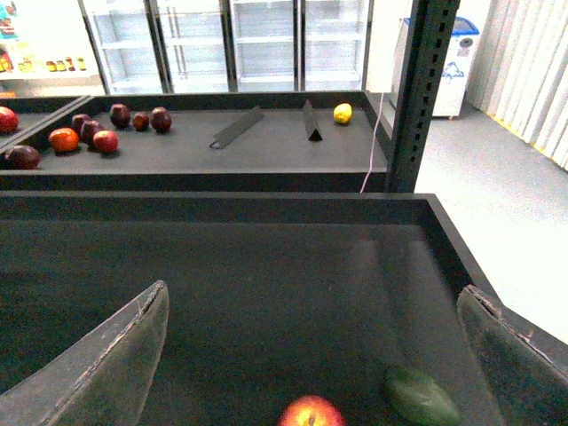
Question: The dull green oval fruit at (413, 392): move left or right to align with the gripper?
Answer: left

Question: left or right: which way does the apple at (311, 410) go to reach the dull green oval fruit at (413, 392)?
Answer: right

